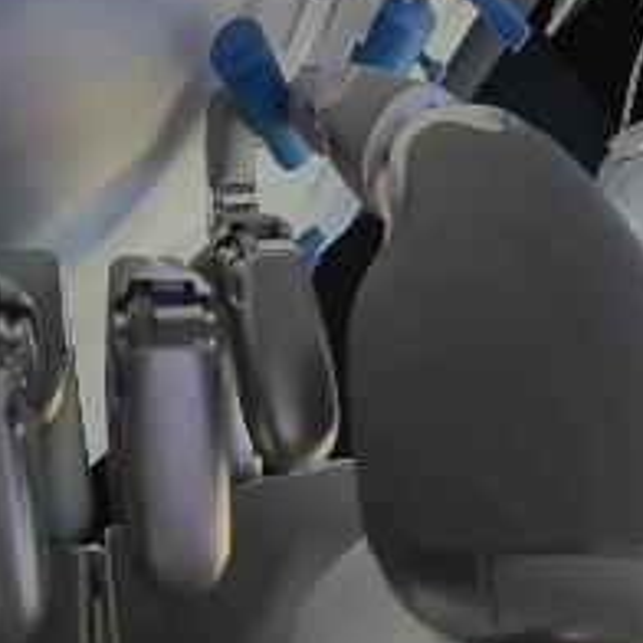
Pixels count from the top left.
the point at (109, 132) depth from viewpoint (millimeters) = 99
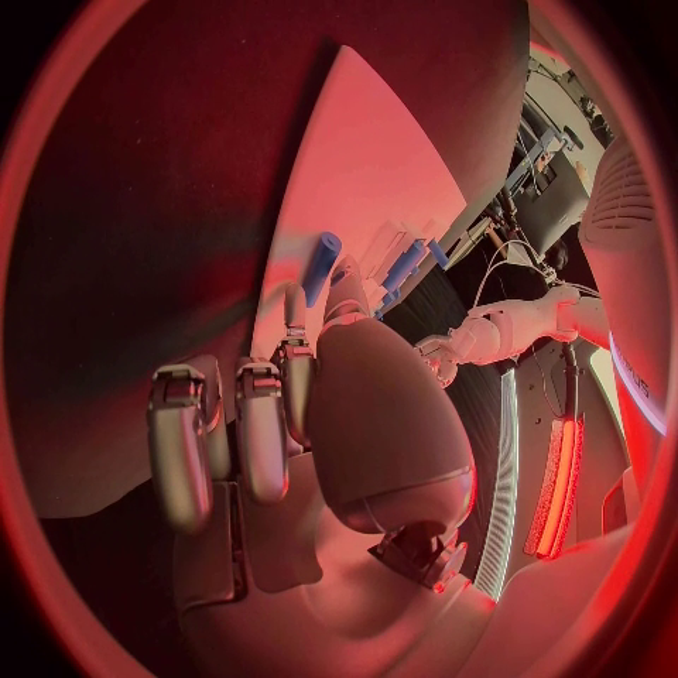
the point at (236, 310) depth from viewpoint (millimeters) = 117
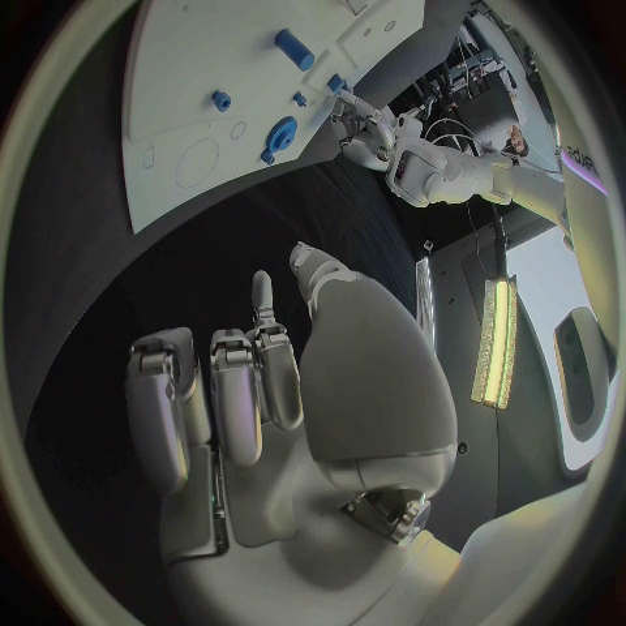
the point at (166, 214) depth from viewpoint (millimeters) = 187
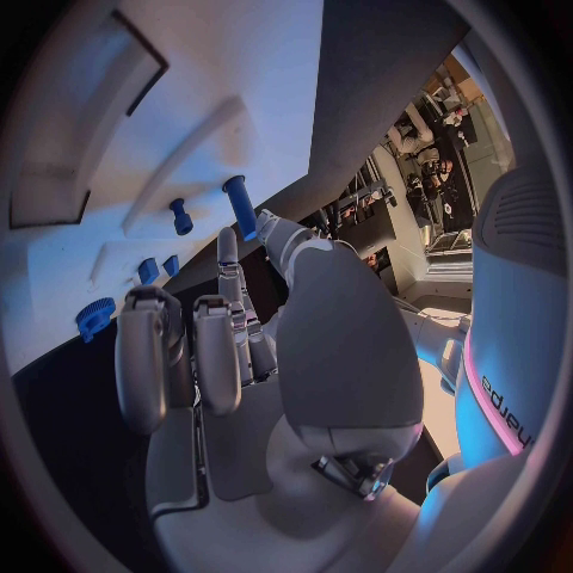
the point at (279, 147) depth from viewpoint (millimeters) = 124
